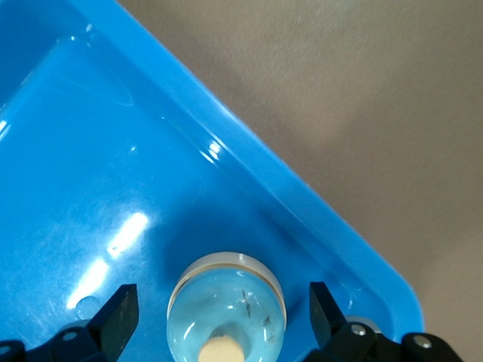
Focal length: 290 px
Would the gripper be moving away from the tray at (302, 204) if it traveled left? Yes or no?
Yes.
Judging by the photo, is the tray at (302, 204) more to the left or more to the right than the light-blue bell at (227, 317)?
right
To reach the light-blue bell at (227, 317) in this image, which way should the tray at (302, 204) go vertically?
down
